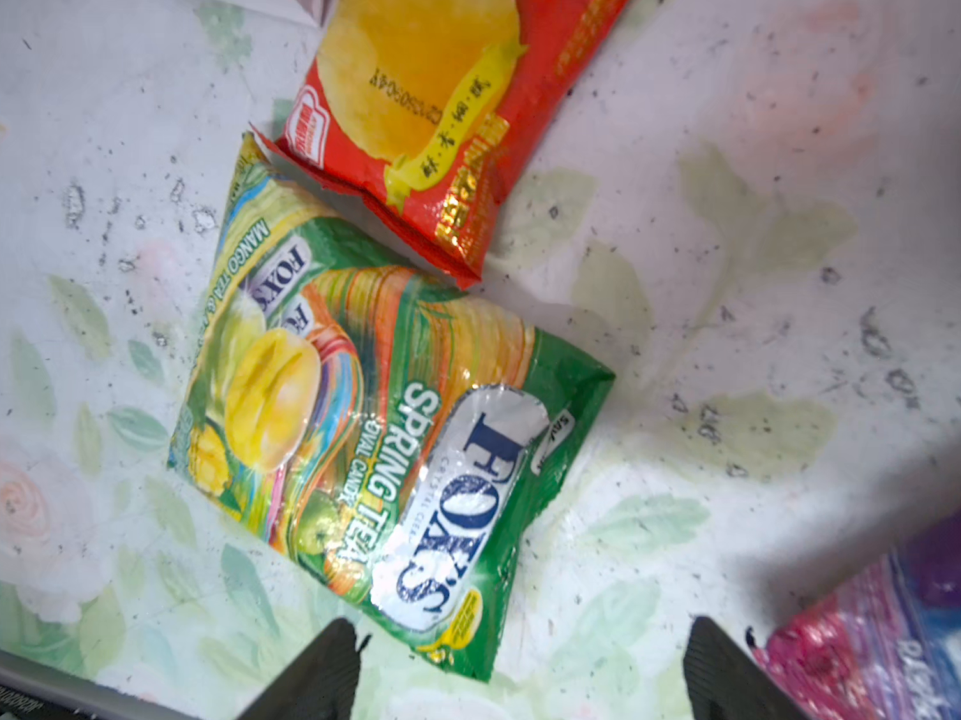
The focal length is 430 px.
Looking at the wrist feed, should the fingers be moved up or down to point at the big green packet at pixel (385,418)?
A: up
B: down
A
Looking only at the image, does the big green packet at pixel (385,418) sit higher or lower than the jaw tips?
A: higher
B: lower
A
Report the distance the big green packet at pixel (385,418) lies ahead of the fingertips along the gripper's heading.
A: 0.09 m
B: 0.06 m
B
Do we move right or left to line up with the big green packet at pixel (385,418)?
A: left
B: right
A
